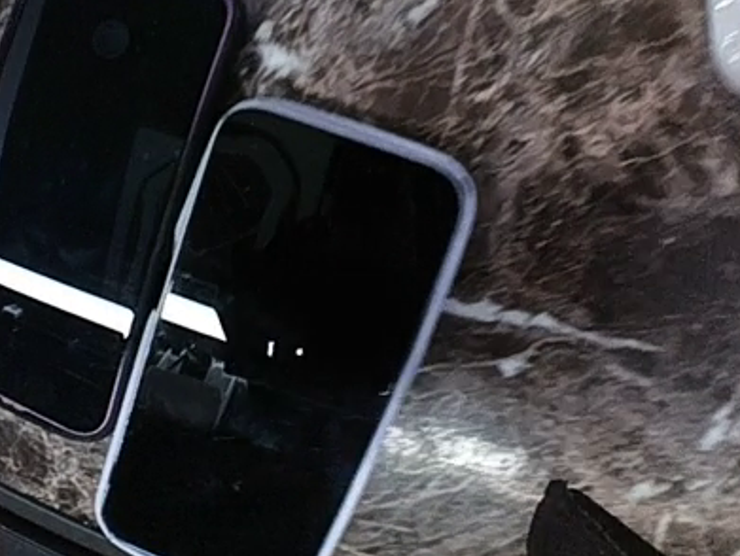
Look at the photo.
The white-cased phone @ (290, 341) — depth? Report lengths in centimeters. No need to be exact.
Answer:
roughly 18cm
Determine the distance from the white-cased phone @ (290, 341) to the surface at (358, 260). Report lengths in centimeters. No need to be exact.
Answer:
roughly 3cm
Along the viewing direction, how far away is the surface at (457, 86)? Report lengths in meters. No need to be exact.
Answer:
roughly 0.18m
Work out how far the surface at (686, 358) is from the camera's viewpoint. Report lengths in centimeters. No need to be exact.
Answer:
roughly 19cm
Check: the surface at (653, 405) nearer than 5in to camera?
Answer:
no
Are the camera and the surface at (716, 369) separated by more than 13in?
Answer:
no
